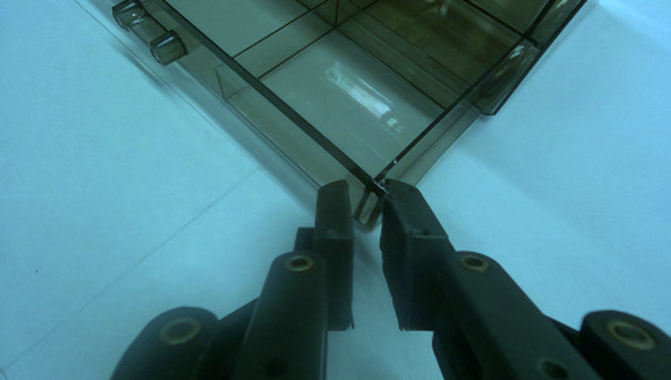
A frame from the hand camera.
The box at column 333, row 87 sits 15.4 cm from the camera.
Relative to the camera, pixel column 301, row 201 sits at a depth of 12.4 cm.
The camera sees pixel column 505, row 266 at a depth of 12.4 cm.
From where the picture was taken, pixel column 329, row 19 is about 17.3 cm away.
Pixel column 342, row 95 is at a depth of 15.2 cm.
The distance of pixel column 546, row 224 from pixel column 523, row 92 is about 6.9 cm.
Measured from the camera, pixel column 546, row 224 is 13.5 cm away.
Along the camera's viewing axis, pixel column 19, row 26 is 14.9 cm out.
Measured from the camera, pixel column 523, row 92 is 16.7 cm away.
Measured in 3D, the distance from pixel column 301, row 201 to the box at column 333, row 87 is 5.9 cm.
